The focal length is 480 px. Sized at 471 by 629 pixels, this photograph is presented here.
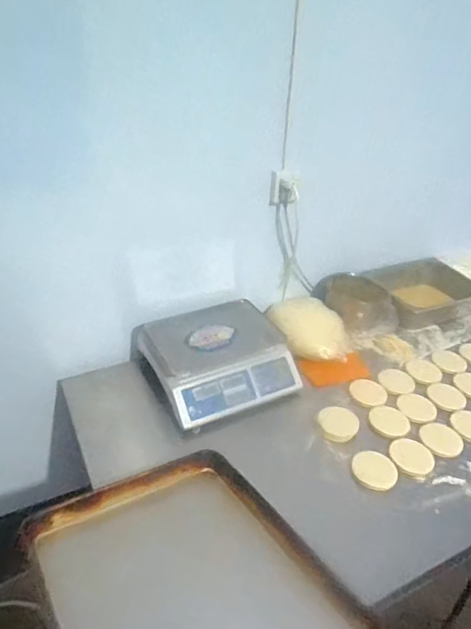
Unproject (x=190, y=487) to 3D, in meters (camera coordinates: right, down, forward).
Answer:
(-0.092, 0.354, 0.978)

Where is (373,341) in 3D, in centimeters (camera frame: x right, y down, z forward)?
(42.0, 8.3, 145.3)

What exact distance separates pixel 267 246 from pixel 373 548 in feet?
2.77

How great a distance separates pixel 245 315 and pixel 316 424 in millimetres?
355

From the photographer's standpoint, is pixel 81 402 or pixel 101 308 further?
pixel 101 308

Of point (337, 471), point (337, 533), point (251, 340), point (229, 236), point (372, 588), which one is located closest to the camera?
point (372, 588)

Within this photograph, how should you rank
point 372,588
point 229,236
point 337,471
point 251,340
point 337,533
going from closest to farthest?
1. point 372,588
2. point 337,533
3. point 337,471
4. point 251,340
5. point 229,236

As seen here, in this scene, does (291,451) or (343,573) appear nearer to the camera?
(343,573)

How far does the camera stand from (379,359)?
4.555 ft

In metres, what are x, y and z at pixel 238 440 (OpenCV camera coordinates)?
(0.007, 0.292, 1.106)

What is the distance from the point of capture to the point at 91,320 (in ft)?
4.92

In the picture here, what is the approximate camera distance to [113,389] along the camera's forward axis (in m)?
1.30

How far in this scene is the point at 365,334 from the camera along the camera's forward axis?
1468 mm

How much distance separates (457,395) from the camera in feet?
4.10

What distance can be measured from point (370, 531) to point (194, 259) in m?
0.87

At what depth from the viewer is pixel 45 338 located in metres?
1.46

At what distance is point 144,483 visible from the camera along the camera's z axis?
97.0 cm

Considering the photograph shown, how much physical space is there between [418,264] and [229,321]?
82.1 centimetres

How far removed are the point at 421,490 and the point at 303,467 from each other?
0.820 ft

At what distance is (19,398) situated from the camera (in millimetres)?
1465

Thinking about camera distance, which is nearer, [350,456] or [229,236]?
[350,456]

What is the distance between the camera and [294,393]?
1.22 metres

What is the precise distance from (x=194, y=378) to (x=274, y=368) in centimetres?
20.9
